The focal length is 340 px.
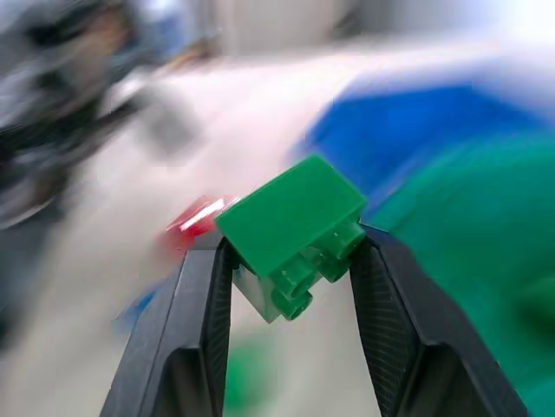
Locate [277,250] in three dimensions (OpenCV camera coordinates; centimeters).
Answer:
(0.1, 1.0, 7.9)

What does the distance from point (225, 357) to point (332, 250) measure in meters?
0.036

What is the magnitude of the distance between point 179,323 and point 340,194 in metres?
0.049

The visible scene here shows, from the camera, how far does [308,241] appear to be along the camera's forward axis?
0.080 m

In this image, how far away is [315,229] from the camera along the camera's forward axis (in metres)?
0.082

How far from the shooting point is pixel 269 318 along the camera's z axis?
102 mm

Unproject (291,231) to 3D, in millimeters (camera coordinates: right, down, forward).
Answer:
(4, 6, 82)

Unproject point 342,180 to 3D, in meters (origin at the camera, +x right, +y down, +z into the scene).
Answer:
(0.018, -0.007, 0.089)

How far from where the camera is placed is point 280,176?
0.092 m

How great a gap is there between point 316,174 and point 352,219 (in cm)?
1.5

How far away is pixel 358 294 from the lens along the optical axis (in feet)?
0.299

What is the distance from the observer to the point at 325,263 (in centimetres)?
9.0

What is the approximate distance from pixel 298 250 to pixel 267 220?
0.43 inches

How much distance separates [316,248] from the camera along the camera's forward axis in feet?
0.288

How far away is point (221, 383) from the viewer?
0.076 m

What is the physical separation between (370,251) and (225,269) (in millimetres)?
35

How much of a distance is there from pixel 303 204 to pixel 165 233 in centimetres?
20.4

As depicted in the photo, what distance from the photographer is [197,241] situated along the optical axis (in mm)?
88
